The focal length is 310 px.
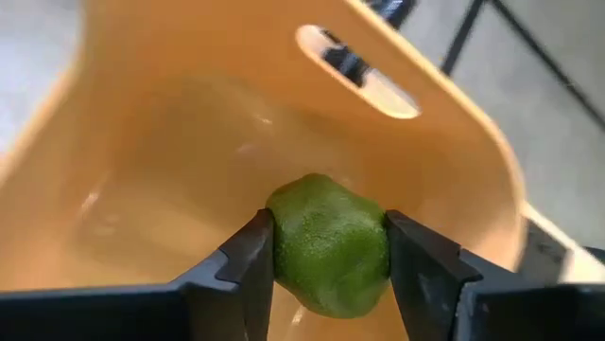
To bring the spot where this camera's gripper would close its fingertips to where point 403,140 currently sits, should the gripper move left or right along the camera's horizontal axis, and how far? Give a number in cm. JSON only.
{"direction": "right", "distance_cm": 2.7}

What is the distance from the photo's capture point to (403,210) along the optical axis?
0.134 m

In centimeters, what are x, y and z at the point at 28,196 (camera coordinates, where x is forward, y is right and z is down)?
(8.3, -7.6, 0.7)

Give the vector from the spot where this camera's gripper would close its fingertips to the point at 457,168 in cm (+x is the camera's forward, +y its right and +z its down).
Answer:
(0.6, 4.5, -2.0)

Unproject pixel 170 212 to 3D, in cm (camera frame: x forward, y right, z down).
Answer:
(13.0, -5.8, 1.7)

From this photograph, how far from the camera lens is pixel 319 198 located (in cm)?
10.5

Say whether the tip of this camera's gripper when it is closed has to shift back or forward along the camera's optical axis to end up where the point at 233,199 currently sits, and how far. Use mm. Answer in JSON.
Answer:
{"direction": "forward", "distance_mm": 29}

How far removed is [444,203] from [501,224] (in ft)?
0.067

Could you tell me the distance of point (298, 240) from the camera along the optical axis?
0.098m

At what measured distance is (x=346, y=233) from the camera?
0.320 ft

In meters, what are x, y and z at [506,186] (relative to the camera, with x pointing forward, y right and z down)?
(0.109, 0.071, 0.005)

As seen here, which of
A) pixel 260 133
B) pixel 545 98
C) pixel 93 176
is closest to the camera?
pixel 93 176

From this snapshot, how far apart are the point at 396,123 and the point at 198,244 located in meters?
0.097

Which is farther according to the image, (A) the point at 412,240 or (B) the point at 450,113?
(B) the point at 450,113

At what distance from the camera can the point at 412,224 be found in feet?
0.302

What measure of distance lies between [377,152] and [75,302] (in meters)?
0.114

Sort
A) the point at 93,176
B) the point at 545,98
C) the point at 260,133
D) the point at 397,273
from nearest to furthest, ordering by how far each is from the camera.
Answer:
the point at 397,273
the point at 93,176
the point at 260,133
the point at 545,98

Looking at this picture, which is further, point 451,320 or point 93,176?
point 93,176

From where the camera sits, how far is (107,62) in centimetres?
8.4

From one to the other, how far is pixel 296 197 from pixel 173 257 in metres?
0.065

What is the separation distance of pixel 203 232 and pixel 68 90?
0.075m

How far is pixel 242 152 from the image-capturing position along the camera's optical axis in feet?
0.454

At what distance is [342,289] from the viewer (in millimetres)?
96

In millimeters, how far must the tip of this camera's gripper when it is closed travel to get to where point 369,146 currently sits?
40

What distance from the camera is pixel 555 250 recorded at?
223 millimetres

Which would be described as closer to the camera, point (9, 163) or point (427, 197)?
point (9, 163)

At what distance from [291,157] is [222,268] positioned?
3.33 inches
